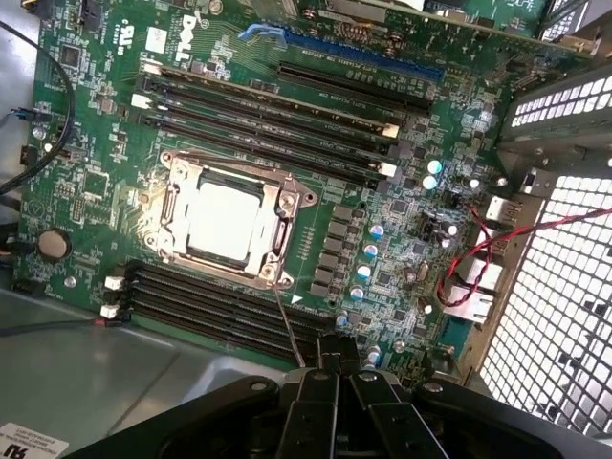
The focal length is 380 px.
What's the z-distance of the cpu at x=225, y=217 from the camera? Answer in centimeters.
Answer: Its depth is about 23.5 centimetres.
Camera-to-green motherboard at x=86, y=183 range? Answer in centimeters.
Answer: About 24.9 centimetres.
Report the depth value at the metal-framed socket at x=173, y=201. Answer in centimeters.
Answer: Its depth is about 23.9 centimetres.
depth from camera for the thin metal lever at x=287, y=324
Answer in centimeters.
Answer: Roughly 24.6 centimetres from the viewpoint.
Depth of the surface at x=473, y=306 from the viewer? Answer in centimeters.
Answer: 20.7 centimetres.
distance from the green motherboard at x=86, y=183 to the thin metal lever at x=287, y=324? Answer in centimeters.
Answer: About 16.4 centimetres apart.
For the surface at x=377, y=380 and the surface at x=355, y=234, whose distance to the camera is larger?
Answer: That would be the surface at x=355, y=234.
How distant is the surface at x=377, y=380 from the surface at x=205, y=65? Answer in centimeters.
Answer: 20.4 centimetres or so.
